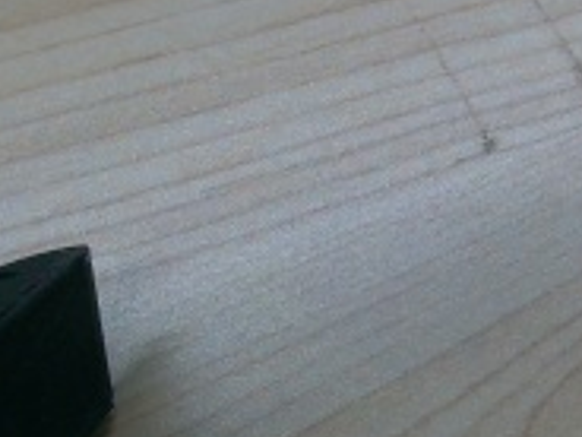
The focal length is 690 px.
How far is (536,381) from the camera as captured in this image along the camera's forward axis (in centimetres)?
9.1

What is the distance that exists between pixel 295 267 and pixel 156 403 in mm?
28

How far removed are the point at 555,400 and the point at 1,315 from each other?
0.227 ft

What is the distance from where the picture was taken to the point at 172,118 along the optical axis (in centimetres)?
12.0

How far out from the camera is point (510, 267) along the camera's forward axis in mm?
100

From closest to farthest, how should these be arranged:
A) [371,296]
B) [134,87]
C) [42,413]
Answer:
[42,413] < [371,296] < [134,87]

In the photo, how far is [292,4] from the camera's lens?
0.425ft

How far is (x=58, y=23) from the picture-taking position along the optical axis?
13.3 centimetres

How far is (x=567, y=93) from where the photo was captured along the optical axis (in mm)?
113

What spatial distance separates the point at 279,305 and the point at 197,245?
0.017m

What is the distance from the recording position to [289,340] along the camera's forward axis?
9.9 cm

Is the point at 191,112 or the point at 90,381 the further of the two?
the point at 191,112

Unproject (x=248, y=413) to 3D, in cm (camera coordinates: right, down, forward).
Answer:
(-0.6, 2.7, 9.5)

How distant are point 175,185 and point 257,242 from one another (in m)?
0.017

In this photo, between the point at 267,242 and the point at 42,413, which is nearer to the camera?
the point at 42,413

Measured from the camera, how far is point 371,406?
0.093 m

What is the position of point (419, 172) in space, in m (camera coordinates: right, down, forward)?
(0.021, -0.007, 0.110)

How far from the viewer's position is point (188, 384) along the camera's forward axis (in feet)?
0.322

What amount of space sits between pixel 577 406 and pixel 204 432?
0.169 feet

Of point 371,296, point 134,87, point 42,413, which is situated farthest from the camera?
point 134,87

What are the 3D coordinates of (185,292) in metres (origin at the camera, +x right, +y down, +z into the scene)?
(-0.015, 0.011, 0.105)

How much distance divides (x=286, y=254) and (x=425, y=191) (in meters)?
0.024
